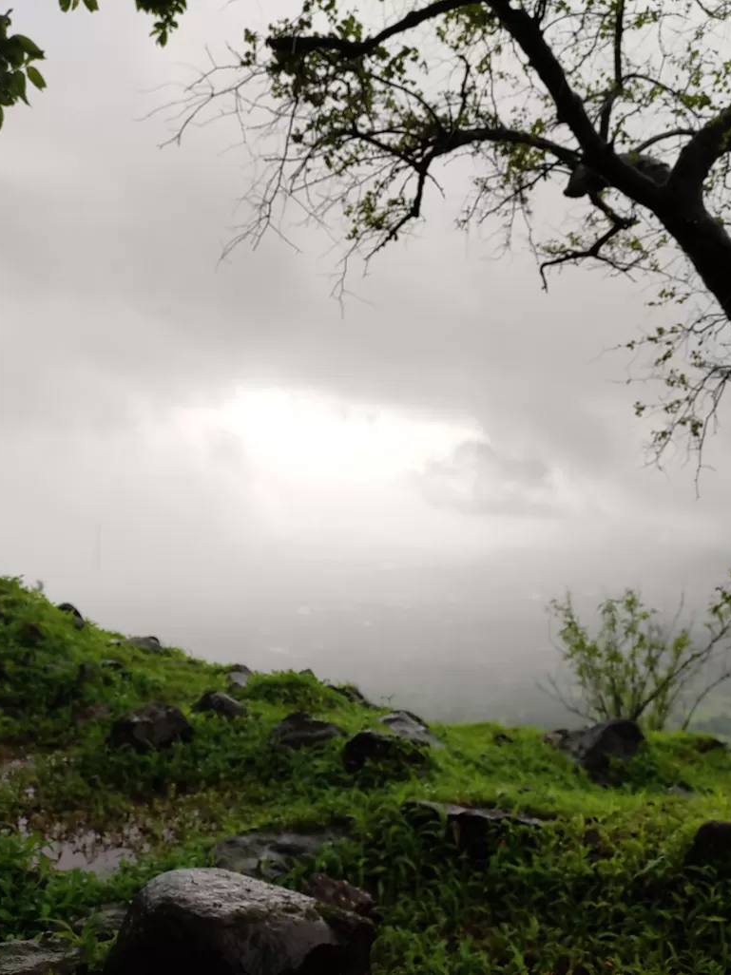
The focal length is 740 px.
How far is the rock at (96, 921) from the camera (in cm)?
417.2
